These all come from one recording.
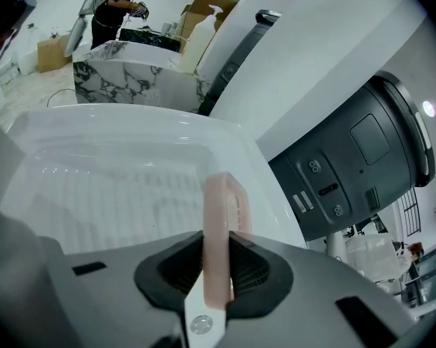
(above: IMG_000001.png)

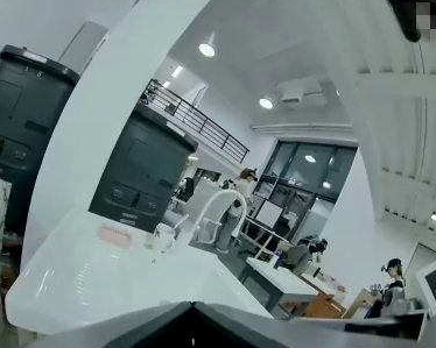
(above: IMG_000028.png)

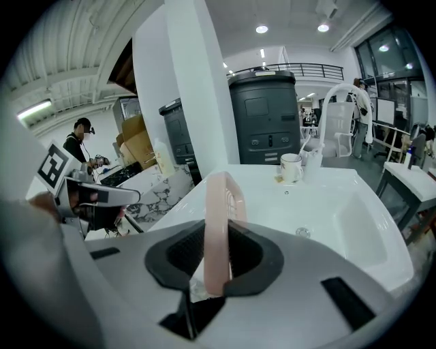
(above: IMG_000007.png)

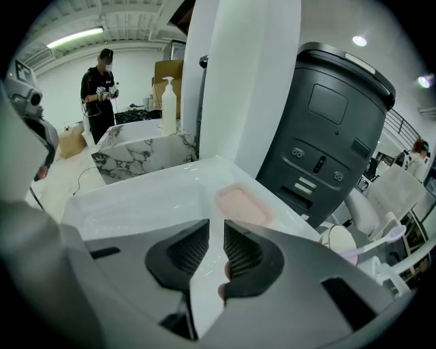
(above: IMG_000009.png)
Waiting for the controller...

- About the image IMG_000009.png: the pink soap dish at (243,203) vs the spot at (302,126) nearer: the pink soap dish at (243,203)
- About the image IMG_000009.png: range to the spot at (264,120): 290 mm
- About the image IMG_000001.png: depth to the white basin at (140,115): 155 mm
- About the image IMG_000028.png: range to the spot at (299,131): 6728 mm
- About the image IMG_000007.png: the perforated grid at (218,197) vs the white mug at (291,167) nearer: the perforated grid
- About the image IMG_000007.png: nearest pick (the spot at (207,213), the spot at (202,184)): the spot at (207,213)
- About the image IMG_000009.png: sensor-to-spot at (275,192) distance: 536 mm
